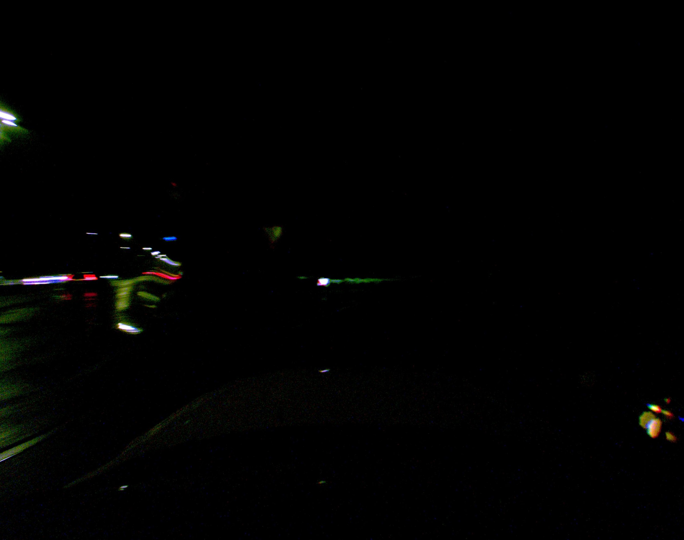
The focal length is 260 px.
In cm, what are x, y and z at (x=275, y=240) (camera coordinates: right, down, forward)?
(-254, -99, 912)

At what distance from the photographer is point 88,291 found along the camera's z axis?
20.5 meters

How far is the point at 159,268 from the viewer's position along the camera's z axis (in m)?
39.2

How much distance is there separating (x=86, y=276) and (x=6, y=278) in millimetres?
7731

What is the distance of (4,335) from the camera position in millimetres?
6264

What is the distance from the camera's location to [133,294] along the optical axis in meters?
5.41

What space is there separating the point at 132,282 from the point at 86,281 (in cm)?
2208

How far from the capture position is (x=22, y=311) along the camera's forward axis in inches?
386

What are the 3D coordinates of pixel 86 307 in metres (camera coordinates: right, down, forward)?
(-11.15, 1.65, 10.98)

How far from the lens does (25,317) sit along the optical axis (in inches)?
335

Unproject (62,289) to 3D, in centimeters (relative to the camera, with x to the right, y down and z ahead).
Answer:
(-2189, 163, 1967)

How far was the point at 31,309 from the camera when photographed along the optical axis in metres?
10.2

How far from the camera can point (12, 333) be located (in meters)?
6.52

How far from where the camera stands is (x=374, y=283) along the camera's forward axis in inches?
815

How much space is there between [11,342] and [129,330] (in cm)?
202
